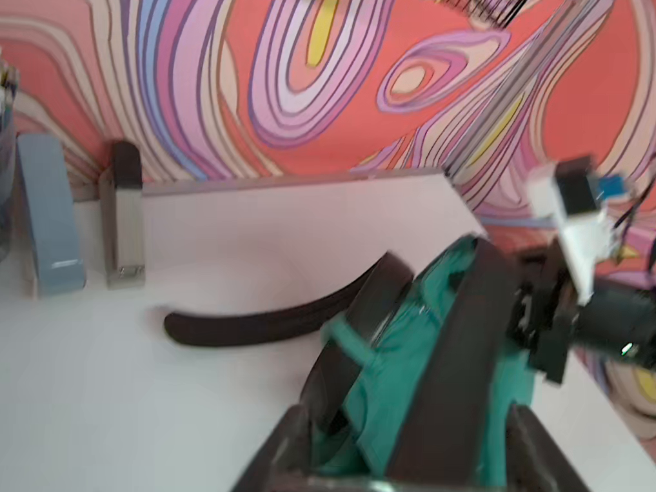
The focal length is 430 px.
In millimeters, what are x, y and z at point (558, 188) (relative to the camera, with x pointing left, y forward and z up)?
(-155, 268, 36)

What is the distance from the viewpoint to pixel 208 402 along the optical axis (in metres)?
0.459

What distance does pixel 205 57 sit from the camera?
1.649 feet

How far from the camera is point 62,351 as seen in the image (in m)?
0.437

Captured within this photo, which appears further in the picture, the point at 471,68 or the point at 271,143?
the point at 471,68

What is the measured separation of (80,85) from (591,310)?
19.92 inches

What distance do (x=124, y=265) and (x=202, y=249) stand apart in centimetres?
10.1

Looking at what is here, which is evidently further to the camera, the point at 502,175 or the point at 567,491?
the point at 502,175

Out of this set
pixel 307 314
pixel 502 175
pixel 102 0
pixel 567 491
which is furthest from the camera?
pixel 502 175

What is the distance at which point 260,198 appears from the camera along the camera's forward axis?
0.642m

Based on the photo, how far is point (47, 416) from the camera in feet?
1.336

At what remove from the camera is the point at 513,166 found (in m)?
0.837

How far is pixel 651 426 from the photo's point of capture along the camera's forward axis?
0.705 metres

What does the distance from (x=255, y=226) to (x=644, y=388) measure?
701 mm

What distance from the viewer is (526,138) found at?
0.804 meters

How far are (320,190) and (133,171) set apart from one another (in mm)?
278

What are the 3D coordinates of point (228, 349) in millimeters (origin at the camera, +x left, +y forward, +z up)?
(97, 494, -97)

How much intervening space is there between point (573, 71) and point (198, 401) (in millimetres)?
757

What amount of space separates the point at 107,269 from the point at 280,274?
18.4cm

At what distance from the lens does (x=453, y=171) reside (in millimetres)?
953

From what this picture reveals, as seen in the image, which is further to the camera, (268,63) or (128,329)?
(268,63)

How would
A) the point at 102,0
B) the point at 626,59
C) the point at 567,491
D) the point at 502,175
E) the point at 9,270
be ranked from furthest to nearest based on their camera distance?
the point at 502,175 → the point at 626,59 → the point at 9,270 → the point at 102,0 → the point at 567,491

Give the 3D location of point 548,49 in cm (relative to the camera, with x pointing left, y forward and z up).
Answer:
(-41.9, 72.9, 35.0)
